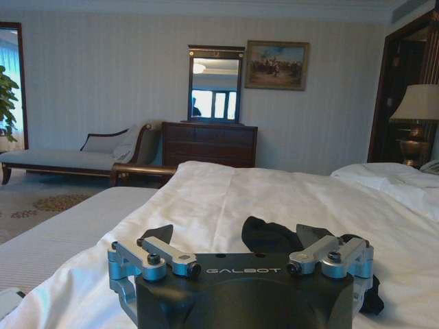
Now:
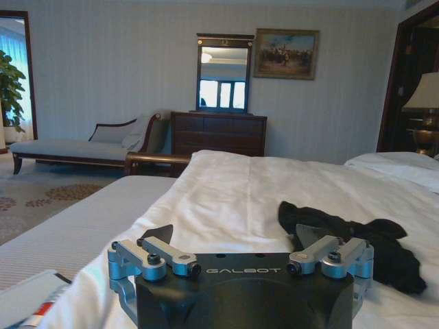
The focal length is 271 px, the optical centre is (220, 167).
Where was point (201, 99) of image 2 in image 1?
[194, 109]
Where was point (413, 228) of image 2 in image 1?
[385, 243]
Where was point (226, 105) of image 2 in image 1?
[220, 116]
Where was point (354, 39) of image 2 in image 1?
[343, 51]
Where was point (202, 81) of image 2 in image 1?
[194, 92]
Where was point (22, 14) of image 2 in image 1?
[15, 25]
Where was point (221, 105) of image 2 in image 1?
[216, 116]
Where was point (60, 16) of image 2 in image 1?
[53, 27]
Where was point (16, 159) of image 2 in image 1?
[5, 169]
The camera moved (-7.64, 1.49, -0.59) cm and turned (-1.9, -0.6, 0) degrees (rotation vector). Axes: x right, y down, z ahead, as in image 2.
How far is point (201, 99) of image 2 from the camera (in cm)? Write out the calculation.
Match in image 1: (194, 109)
Lens distortion: small
With the camera's turn undone = (194, 109) rotated by (1.9, 0.6, 0) degrees = (197, 100)
Parallax in x = 197 - 201 = -4 px, too small to triangulate
Depth ≈ 367.5 cm
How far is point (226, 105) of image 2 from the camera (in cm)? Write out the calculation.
Match in image 1: (220, 116)
Lens distortion: small
With the camera's turn undone = (220, 116) rotated by (1.9, 0.6, 0) degrees = (223, 107)
Parallax in x = 223 - 226 = -3 px, too small to triangulate
Depth ≈ 368.1 cm
